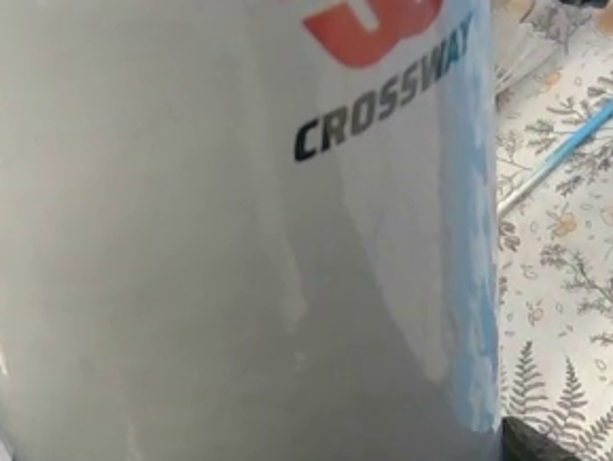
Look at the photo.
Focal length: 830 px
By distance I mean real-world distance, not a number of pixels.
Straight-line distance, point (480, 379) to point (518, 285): 47.1 centimeters.
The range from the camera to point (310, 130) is 6.2 centimeters.
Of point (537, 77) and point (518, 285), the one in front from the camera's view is point (518, 285).
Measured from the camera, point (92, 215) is 6.1 centimeters away.
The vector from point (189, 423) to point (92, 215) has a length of 2.2 centimeters.
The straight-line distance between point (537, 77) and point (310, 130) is 62.2 centimeters.
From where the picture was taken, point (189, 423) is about 7.3 centimeters away.
